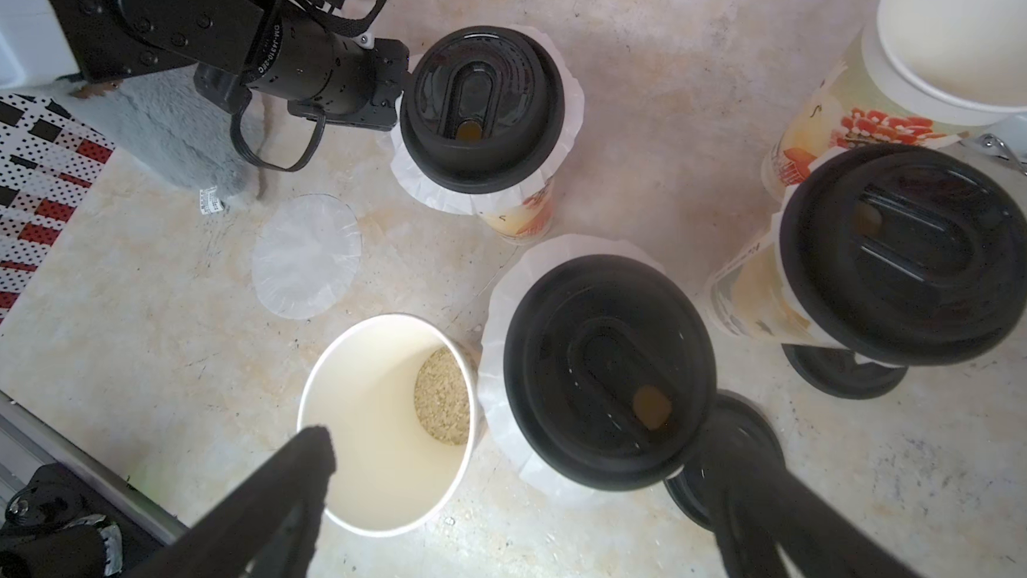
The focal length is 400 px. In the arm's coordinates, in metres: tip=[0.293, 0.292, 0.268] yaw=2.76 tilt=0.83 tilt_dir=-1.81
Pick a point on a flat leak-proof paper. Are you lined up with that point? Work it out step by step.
Flat leak-proof paper: at (306, 254)
Spot straight below the gripper: (539, 432)
Error right in the image ≈ -0.249 m
Error up in the image ≈ 0.134 m
Image right, in the arm's axes = (cos(yaw), sin(yaw)) = (cos(2.76), sin(2.76)) = (-0.928, 0.372)
Image up, in the arm's axes = (-sin(yaw), cos(yaw)) = (-0.372, -0.928)
Move = error right · image right + error up · image up = -0.249 · (-0.928, 0.372) + 0.134 · (-0.372, -0.928) = (0.181, -0.217) m
Goal = tip + move = (0.293, 0.292) + (0.181, -0.217) = (0.474, 0.075) m
Length of the move = √(0.181² + (-0.217)²) = 0.283 m
Lined up (within 0.02 m)? 0.283 ≥ 0.02, so no
